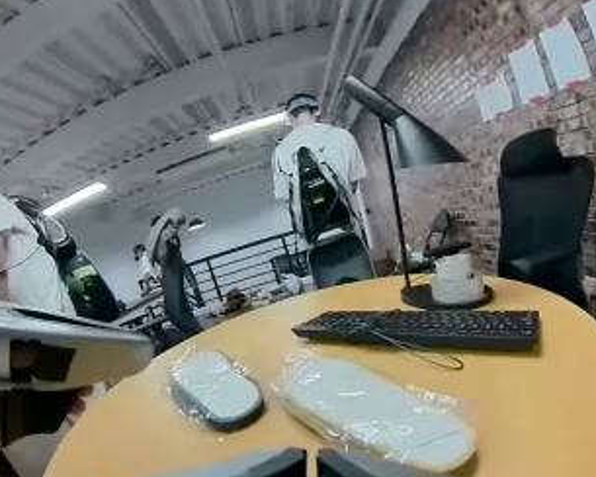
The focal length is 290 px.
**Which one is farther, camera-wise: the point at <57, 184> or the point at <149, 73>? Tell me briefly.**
The point at <57, 184>.

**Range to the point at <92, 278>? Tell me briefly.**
It's about 1.42 metres away.

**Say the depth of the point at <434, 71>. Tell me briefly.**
The camera is 2.20 metres from the point at <434, 71>.

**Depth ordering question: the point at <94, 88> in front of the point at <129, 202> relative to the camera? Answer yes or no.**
yes

